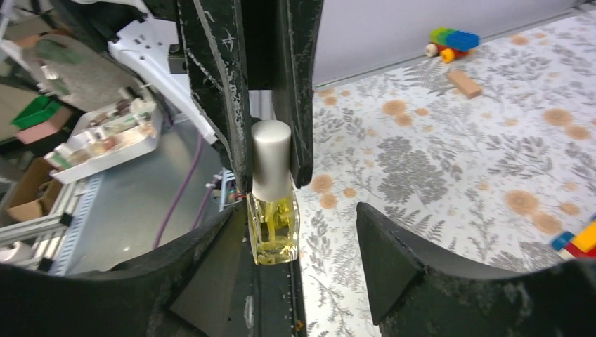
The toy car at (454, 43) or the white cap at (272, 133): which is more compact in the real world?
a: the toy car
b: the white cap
b
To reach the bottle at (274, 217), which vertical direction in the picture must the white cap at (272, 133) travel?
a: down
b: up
a
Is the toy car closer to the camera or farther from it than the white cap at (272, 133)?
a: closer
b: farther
b
